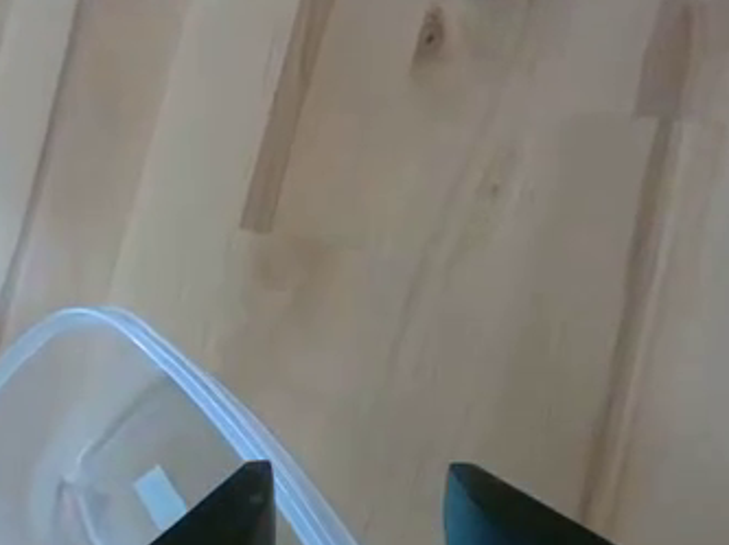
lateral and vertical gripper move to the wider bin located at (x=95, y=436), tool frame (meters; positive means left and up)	0.08, -0.05
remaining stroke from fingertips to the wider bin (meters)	0.12
